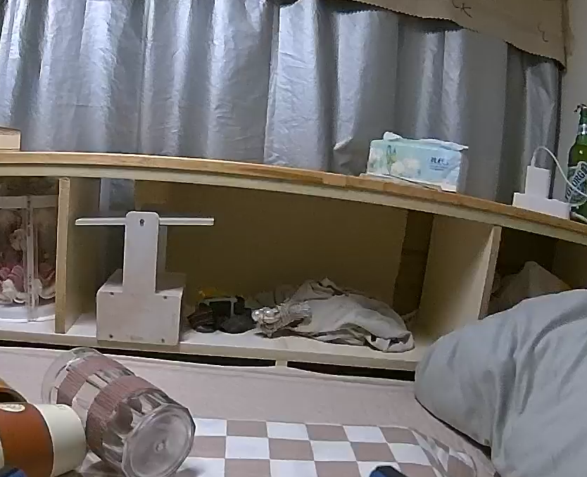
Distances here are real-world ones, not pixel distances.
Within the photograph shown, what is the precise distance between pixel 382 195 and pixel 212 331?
0.35m

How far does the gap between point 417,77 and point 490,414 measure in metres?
0.77

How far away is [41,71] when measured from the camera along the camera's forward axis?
3.148 ft

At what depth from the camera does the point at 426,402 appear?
0.74 m

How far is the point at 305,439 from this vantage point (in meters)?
0.47

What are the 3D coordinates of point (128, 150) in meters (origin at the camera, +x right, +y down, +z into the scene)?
(-0.335, -0.192, 1.048)

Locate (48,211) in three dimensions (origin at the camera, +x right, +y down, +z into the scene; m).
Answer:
(-0.396, -0.056, 0.796)

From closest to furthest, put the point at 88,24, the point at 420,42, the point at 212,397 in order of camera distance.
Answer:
the point at 212,397
the point at 88,24
the point at 420,42

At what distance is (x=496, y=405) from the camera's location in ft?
2.02

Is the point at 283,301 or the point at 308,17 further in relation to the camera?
the point at 308,17

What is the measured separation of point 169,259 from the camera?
100.7cm

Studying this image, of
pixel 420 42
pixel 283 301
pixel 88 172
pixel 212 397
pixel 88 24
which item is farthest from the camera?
pixel 420 42

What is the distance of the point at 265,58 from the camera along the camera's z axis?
105.9 cm

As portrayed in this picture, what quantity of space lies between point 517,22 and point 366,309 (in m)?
0.80

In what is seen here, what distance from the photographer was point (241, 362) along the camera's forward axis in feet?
2.67

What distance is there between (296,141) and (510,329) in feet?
1.96

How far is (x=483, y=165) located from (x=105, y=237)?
823 mm

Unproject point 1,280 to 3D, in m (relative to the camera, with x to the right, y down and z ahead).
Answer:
(-0.499, 0.058, 0.803)

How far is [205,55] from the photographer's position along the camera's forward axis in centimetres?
104.1

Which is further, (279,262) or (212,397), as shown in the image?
(279,262)

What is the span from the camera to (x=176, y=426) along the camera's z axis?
38.1 centimetres

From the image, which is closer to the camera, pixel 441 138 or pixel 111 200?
pixel 111 200

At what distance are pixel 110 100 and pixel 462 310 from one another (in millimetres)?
806
